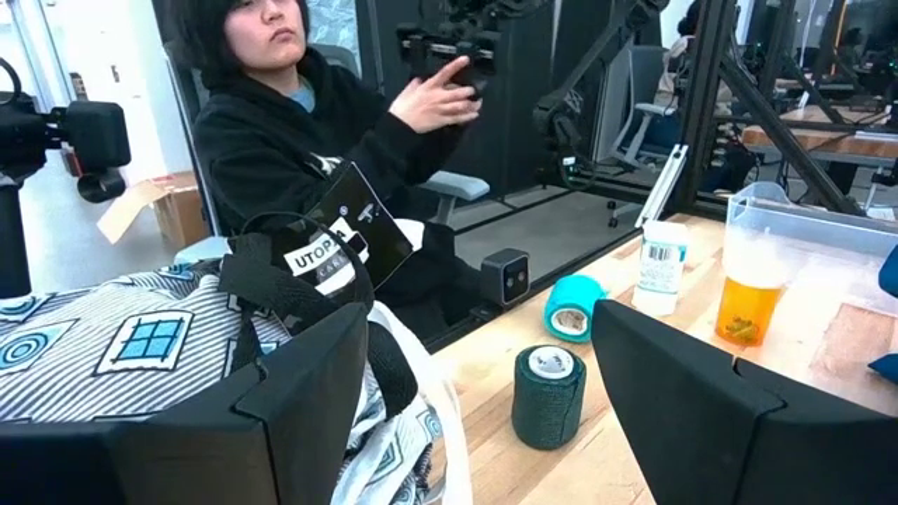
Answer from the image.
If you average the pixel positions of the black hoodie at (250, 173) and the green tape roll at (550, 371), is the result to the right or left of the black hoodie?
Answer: right
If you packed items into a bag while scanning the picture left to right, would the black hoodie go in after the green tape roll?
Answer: no
